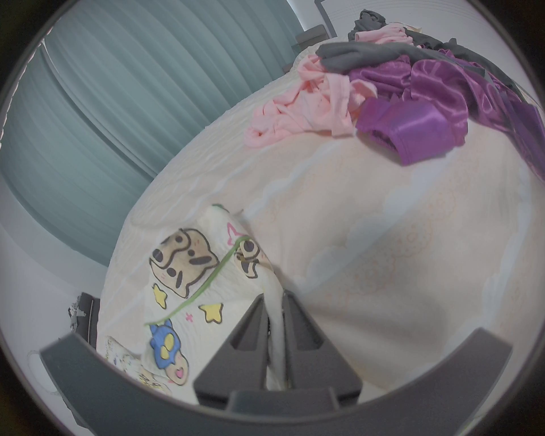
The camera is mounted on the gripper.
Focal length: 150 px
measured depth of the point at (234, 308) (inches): 3.2
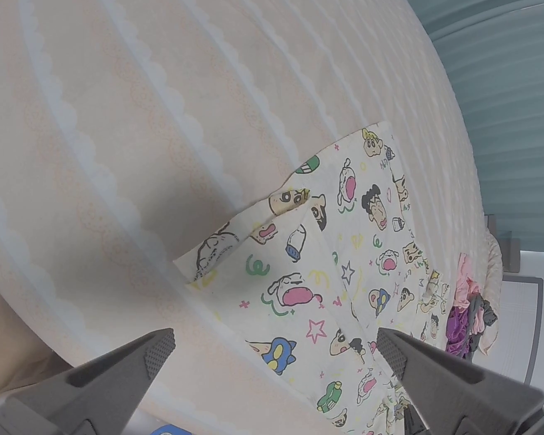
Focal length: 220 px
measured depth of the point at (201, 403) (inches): 5.7
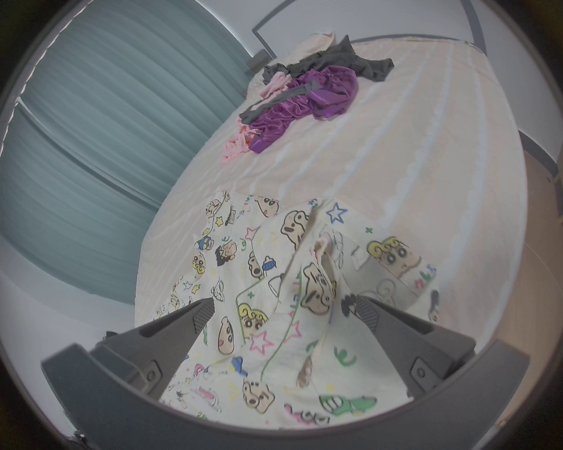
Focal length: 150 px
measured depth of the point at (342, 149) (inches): 8.5
